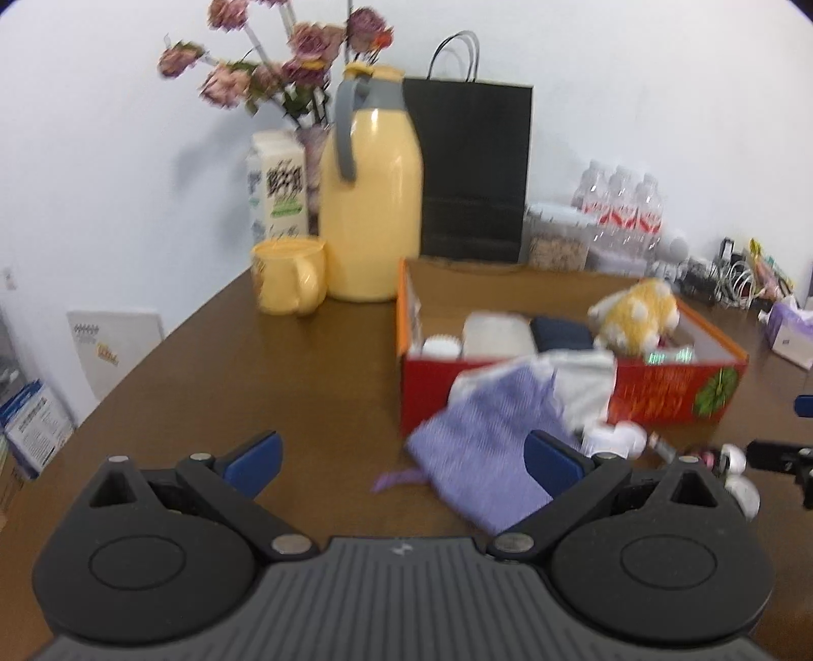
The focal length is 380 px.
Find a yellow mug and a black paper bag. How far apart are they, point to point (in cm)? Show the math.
Yellow mug: at (289, 275), depth ≈ 42.6 cm
Black paper bag: at (472, 173), depth ≈ 54.8 cm
Offset across the image ≈ 30.4 cm
Depth offset = 54.8 - 42.6 = 12.2 cm
Straight-line distance = √(offset across the image² + depth offset²) = √(30.4² + 12.2²) = 32.8 cm
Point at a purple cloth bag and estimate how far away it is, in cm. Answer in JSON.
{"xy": [488, 448], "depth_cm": 23.1}
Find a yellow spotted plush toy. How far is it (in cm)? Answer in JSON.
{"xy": [635, 316], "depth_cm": 30.1}
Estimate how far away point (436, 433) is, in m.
0.227
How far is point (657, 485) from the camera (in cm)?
7.2
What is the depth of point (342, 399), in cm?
31.0
